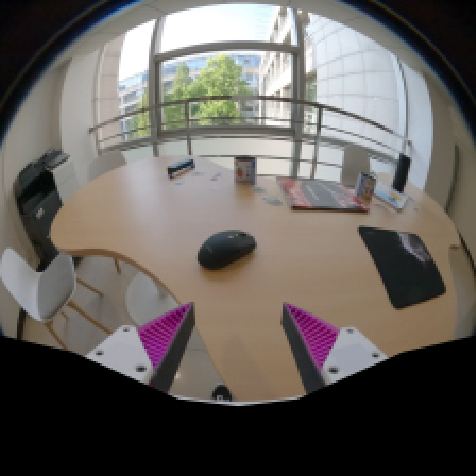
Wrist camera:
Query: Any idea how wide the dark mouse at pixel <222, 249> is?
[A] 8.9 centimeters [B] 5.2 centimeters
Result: B
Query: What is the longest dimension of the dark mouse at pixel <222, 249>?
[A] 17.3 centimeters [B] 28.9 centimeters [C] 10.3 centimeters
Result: C
